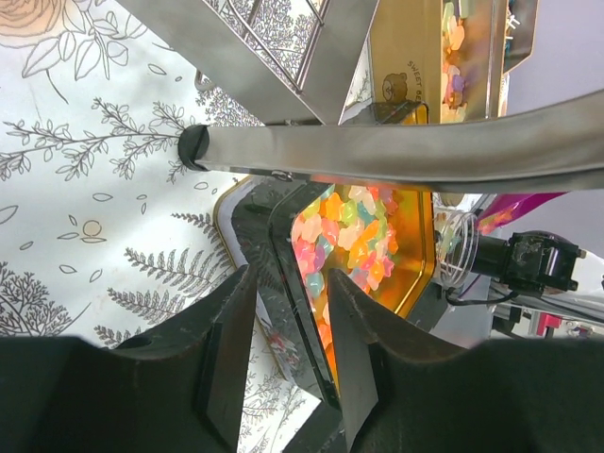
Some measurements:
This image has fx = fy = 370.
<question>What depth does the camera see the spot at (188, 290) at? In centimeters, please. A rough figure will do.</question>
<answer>About 20 centimeters from the camera.</answer>
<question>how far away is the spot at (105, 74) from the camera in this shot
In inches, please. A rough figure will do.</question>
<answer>Roughly 6 inches from the viewpoint.</answer>
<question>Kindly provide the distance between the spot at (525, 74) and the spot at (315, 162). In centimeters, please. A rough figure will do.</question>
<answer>Somewhere around 73 centimeters.</answer>
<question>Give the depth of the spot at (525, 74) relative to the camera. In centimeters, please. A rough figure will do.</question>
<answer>The spot at (525, 74) sits about 67 centimeters away.</answer>
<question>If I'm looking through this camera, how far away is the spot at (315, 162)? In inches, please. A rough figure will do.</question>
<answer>The camera is 5 inches from the spot at (315, 162).</answer>
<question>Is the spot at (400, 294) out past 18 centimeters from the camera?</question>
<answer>yep</answer>
